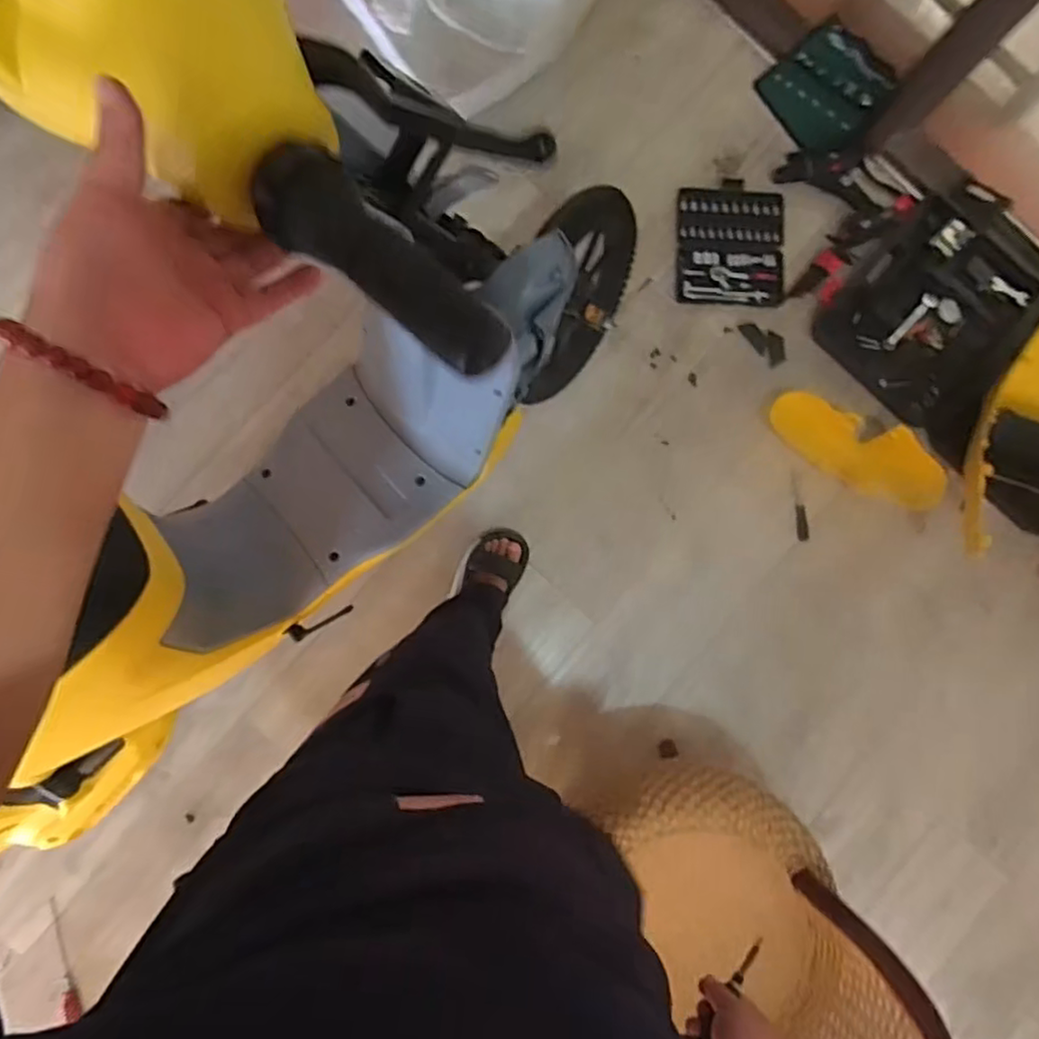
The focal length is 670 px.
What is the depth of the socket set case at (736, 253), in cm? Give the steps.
Endpoints: (729, 186), (729, 305)
Physical size ≈ 24.8 cm
Apparent size = 305 − 186 = 119 px
Distance from the camera = focal length × physical size / apparent size = 670 × 24.8 / 119 = 139.6 cm
